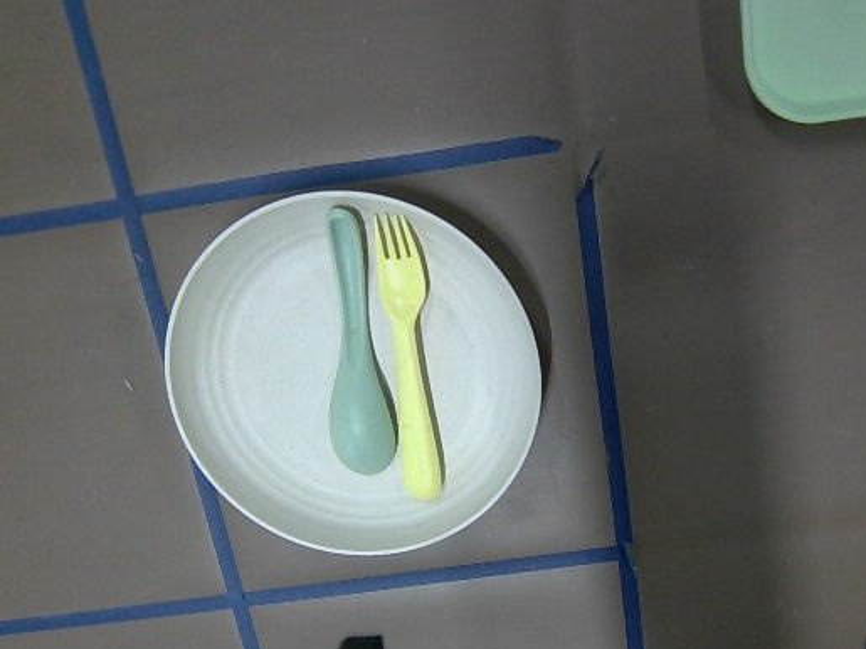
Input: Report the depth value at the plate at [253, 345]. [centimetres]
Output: 43.7 cm
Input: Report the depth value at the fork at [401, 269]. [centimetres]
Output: 41.1 cm
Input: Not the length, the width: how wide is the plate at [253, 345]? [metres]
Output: 0.201 m
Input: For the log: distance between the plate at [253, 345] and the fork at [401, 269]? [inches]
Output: 3.9 in
